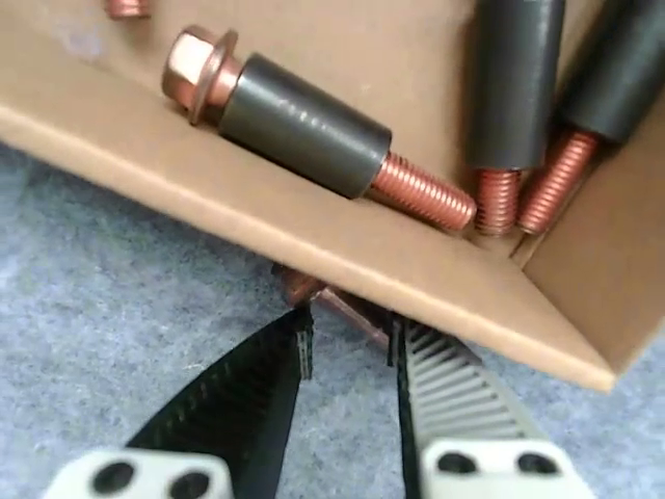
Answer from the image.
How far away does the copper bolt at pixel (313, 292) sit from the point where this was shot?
11.3 centimeters
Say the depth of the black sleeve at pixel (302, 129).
8.5 centimeters
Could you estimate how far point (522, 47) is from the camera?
8.7 centimeters
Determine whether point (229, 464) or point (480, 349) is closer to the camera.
point (229, 464)
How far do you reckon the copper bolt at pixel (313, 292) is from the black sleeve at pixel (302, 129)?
4.2 centimeters
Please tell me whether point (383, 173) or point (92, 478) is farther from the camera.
point (383, 173)
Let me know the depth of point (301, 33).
9.3 centimeters
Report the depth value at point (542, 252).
11.1 centimeters
